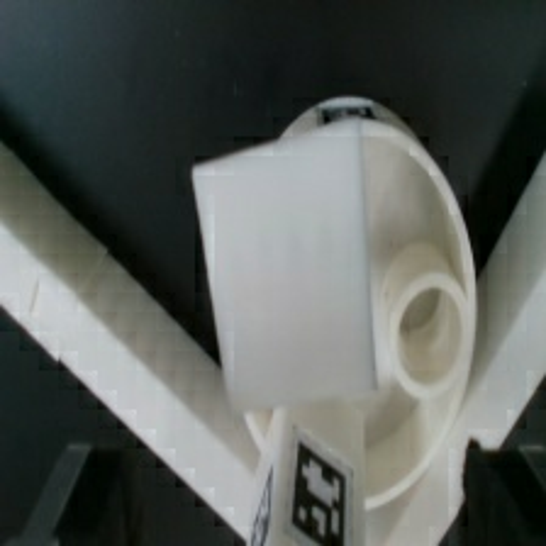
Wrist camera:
Scanning the photo from top to bottom, do you reach the leg block at (293, 257) after the tag at (318, 488)? -> No.
If the gripper always grabs whichever remaining object is closest to the camera, would it grab the leg block at (293, 257) earlier than the tag at (318, 488)? -> Yes.
In a camera frame with z pointing forward, is the z-offset from the tag at (318, 488) to the leg block at (293, 257) positive or negative? -> Negative.
If y coordinates were measured upward from the bottom edge of the photo, which of the tag at (318, 488) or the leg block at (293, 257) would have the larger y? -> The leg block.
